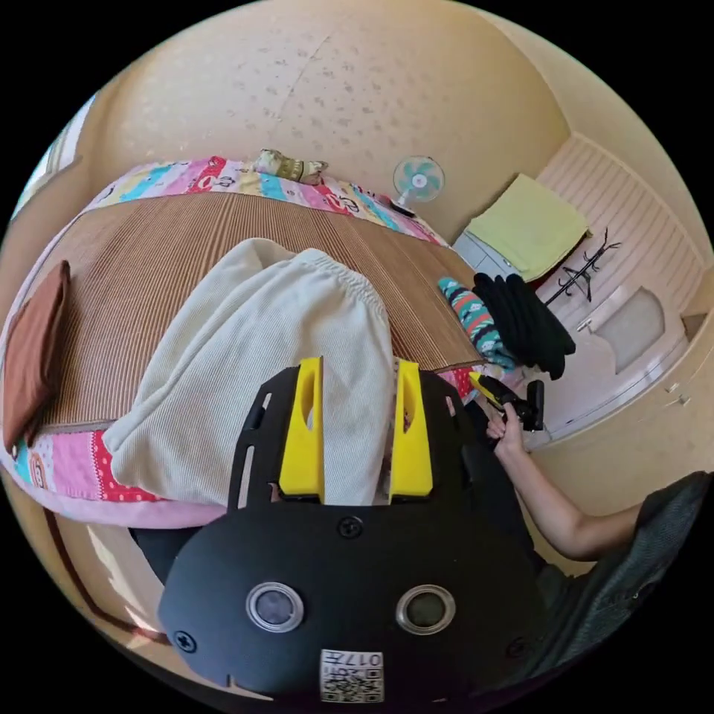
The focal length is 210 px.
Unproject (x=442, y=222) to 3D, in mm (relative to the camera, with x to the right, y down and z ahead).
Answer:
(925, -1570, 1910)

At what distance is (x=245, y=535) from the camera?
0.134 ft

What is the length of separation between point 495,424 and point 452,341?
0.935 feet

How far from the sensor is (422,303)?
2.185ft

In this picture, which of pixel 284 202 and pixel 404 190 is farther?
pixel 404 190

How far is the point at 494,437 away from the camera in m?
0.429

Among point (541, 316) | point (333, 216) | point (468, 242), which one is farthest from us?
point (468, 242)

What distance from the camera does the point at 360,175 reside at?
51.53 inches

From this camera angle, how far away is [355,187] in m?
1.342

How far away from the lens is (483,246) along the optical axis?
6.104 ft

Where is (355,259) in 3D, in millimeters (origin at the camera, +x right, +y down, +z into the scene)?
(-12, -356, 660)

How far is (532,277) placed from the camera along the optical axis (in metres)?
1.523

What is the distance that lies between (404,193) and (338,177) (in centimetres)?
54.8

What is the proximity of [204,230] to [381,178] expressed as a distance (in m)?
1.643

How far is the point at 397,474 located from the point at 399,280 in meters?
0.723

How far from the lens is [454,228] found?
200.7 centimetres

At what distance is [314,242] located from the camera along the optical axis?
62.5 cm

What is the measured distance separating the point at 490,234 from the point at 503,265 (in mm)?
391

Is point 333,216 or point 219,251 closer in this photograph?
point 219,251

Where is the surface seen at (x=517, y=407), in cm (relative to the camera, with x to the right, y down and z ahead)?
(36.1, 9.9, 39.5)

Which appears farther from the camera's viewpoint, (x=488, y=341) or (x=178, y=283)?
(x=488, y=341)

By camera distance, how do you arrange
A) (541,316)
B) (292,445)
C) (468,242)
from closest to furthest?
(292,445), (541,316), (468,242)

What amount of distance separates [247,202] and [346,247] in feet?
1.515
